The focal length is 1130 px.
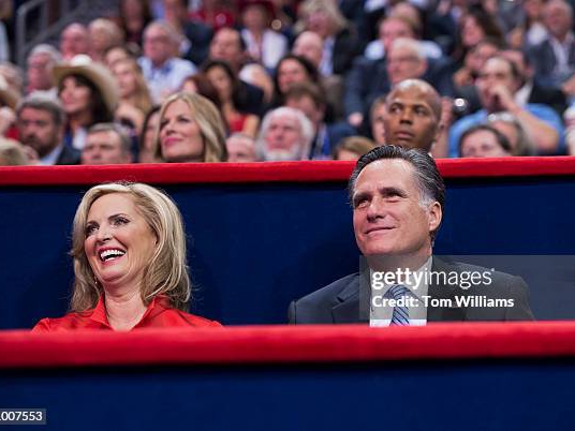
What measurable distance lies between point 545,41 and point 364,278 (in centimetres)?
442

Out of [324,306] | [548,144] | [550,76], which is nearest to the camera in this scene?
[324,306]

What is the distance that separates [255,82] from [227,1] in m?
1.69

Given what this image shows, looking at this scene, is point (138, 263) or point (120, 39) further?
point (120, 39)

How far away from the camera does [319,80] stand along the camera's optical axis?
6014 millimetres

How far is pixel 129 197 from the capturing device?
2.76 metres

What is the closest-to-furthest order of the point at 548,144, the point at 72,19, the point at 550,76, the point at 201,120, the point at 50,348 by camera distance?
1. the point at 50,348
2. the point at 201,120
3. the point at 548,144
4. the point at 550,76
5. the point at 72,19

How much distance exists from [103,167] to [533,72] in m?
3.88

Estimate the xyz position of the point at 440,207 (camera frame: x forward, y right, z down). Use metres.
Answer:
(2.67, 0.36, -0.02)

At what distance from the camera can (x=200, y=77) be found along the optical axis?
5.14 metres

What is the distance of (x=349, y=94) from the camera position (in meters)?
6.27

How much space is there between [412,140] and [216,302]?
114cm

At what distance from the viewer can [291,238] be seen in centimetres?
290

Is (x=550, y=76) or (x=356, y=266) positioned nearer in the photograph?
(x=356, y=266)

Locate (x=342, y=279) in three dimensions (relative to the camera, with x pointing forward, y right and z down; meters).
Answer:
(2.71, 0.13, 0.15)

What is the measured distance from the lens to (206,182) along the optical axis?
2.94m

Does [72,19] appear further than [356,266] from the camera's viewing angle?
Yes

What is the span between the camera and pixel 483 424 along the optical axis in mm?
1617

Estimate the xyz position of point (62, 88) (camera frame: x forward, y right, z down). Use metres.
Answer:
(5.17, -1.02, -0.58)

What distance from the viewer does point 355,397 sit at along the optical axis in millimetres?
1619

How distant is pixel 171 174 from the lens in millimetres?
2949

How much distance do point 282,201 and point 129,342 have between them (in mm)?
1381

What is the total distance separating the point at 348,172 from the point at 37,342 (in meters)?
1.43
